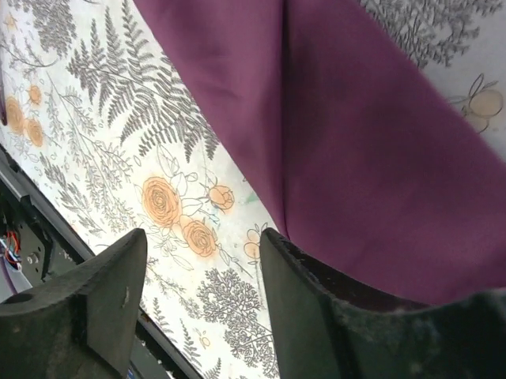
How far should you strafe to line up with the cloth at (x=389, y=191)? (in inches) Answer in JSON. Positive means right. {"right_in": 3.3}
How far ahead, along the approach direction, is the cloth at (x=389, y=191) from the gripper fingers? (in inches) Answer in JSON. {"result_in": 0.6}
